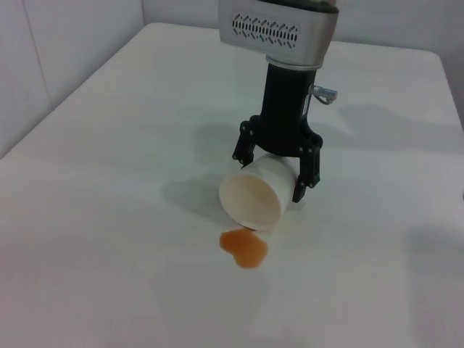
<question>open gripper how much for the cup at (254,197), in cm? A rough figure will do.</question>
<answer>Around 8 centimeters, I'd say.</answer>
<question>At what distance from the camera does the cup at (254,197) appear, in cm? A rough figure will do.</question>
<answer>Approximately 46 centimeters.</answer>
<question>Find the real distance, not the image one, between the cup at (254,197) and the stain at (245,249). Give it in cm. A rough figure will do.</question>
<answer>Just about 5 centimeters.</answer>
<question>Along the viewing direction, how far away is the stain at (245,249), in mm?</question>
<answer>Around 463 millimeters.</answer>
